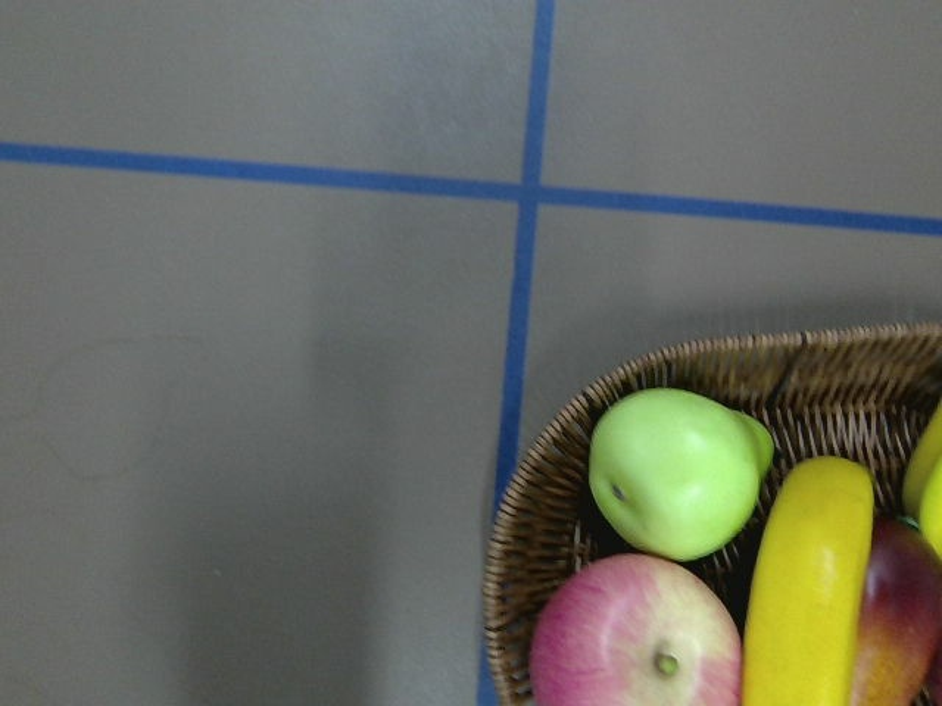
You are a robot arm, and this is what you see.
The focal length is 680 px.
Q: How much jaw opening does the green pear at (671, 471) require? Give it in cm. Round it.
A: Approx. 7cm.
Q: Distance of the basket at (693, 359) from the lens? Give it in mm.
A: Approx. 307mm.
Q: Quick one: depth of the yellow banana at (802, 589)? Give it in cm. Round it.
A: Approx. 26cm.
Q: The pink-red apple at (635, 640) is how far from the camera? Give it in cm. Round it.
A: Approx. 26cm.
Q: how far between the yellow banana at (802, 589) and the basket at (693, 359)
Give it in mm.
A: Approx. 103mm.
